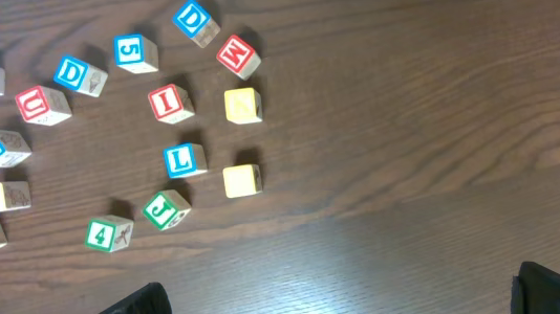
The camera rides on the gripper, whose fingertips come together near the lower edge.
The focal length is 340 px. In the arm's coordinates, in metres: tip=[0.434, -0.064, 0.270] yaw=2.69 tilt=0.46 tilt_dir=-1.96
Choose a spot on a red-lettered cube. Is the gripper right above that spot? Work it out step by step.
Red-lettered cube: pixel (42, 103)
Where the gripper would land: (340, 216)
Gap right in the picture ≈ -0.313 m
Gap up in the picture ≈ 0.118 m
Picture right, in the arm's axes = (cos(yaw), sin(yaw)) = (cos(2.69), sin(2.69)) = (-0.900, 0.436)
Picture up, in the arm's axes = (-sin(yaw), cos(yaw)) = (-0.436, -0.900)
Move = gap right × picture right + gap up × picture up = -0.313 × (-0.900, 0.436) + 0.118 × (-0.436, -0.900) = (0.230, -0.243) m
New position = tip + move = (0.434, -0.064) + (0.230, -0.243) = (0.664, -0.307) m
Length of the move = √(0.230² + (-0.243)²) = 0.335 m
Lined up (within 0.02 m)? 0.335 ≥ 0.02, so no
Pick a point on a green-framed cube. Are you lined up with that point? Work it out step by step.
Green-framed cube: pixel (168, 208)
Where the gripper would land: (340, 216)
Gap right in the picture ≈ -0.177 m
Gap up in the picture ≈ 0.008 m
Picture right, in the arm's axes = (cos(yaw), sin(yaw)) = (cos(2.69), sin(2.69)) = (-0.900, 0.436)
Picture up, in the arm's axes = (-sin(yaw), cos(yaw)) = (-0.436, -0.900)
Move = gap right × picture right + gap up × picture up = -0.177 × (-0.900, 0.436) + 0.008 × (-0.436, -0.900) = (0.156, -0.084) m
New position = tip + move = (0.434, -0.064) + (0.156, -0.084) = (0.590, -0.148) m
Length of the move = √(0.156² + (-0.084)²) = 0.177 m
Lined up (within 0.02 m)? 0.177 ≥ 0.02, so no
